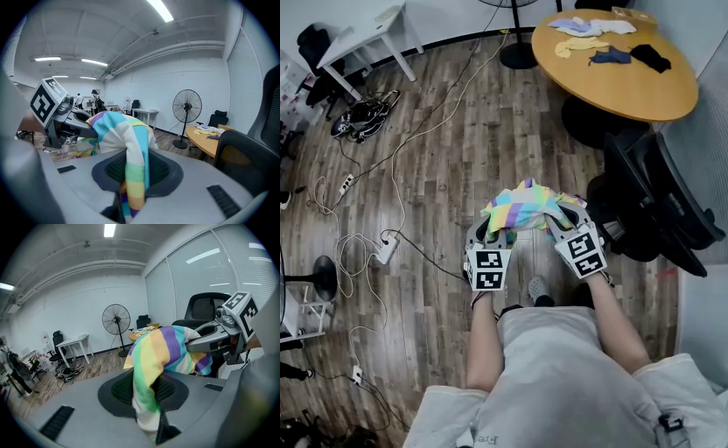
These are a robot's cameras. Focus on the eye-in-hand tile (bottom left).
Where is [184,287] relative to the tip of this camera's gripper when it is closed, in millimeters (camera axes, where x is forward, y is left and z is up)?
(780, -773, 894)

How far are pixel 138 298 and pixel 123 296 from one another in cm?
55.9

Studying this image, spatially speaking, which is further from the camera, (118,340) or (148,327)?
(118,340)

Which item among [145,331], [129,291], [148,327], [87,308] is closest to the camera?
[145,331]

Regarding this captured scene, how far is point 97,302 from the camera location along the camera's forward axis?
1.723m

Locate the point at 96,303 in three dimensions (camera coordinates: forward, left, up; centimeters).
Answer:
(171.2, 137.4, 96.7)

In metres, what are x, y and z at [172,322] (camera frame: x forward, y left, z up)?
(1.380, -0.723, 0.286)

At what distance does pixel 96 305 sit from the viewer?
5.685ft

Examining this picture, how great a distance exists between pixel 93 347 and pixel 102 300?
1580mm

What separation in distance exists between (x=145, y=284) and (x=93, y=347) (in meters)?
2.816

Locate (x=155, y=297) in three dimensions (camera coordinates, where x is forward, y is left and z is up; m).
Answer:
(1.714, -0.422, 1.079)

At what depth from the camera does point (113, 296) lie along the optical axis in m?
1.865

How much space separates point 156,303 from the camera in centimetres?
171.7

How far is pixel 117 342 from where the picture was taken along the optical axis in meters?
2.241

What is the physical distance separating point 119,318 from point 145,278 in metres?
1.669

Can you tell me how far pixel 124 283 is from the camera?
6.183ft

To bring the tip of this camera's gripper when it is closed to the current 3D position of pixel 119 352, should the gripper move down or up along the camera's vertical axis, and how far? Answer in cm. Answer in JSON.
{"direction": "down", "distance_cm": 48.5}

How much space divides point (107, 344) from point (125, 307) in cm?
141.8

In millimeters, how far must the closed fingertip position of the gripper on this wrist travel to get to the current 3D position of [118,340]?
2271

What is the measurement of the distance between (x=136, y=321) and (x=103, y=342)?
135.3cm

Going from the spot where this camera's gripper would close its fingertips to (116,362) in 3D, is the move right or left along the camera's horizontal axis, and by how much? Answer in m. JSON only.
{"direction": "left", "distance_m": 0.608}

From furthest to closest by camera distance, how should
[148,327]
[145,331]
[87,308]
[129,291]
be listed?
[129,291] > [87,308] > [148,327] > [145,331]

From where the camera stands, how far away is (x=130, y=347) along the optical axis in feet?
7.558

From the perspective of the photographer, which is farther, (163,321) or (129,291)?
(129,291)

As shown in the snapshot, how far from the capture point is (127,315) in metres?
1.697

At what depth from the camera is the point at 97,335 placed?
1939 millimetres
